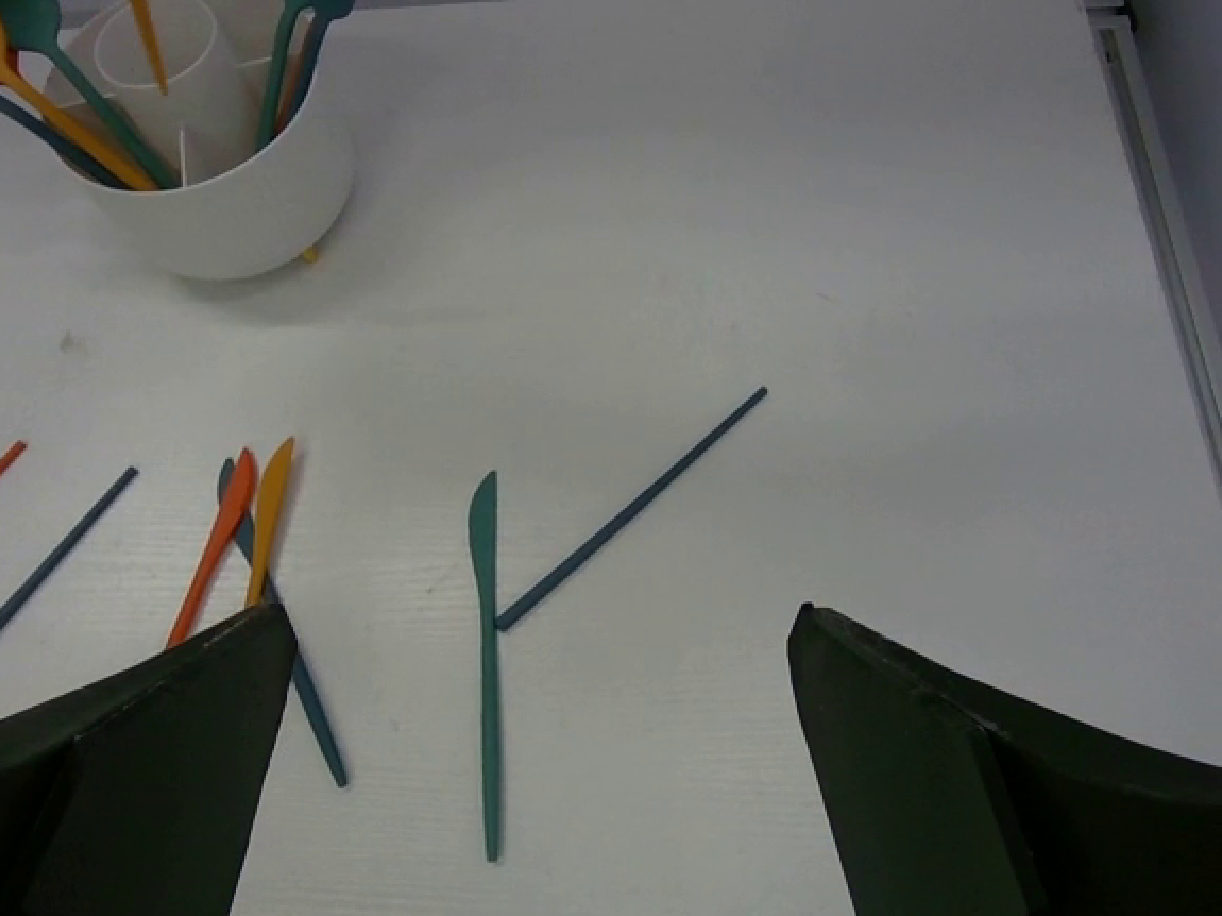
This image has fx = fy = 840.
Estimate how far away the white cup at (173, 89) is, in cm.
41.7
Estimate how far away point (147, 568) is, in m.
0.438
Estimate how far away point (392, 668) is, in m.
0.408
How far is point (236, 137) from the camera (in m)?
0.436
